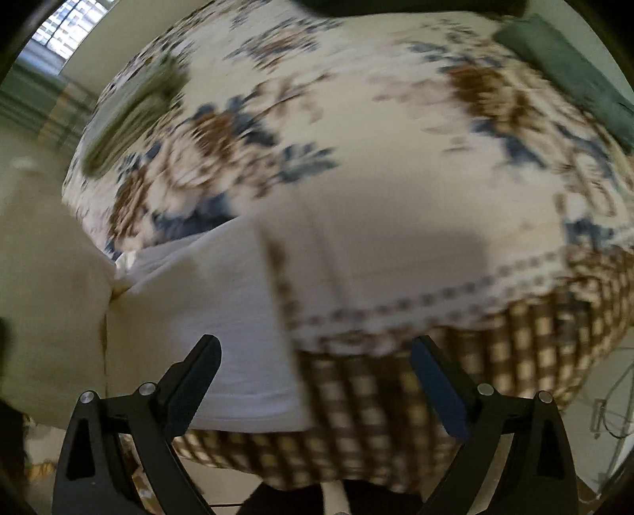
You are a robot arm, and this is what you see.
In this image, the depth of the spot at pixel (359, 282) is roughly 236 mm.
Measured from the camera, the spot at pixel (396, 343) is 220 mm away.
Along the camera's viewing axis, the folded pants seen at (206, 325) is 276 mm out.
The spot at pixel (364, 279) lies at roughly 235 mm from the camera.
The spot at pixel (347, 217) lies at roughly 251 mm from the camera.
